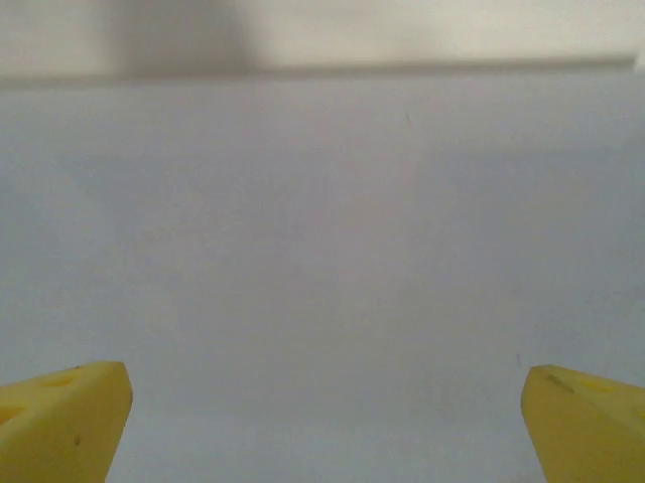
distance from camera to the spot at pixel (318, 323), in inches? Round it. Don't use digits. ten inches
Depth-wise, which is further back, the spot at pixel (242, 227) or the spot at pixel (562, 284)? the spot at pixel (242, 227)
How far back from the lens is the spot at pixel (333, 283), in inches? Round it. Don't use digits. eleven inches
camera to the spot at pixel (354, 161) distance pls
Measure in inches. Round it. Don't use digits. thirteen inches
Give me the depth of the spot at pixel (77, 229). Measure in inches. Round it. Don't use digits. twelve inches
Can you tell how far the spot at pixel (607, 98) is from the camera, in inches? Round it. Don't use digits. fourteen inches
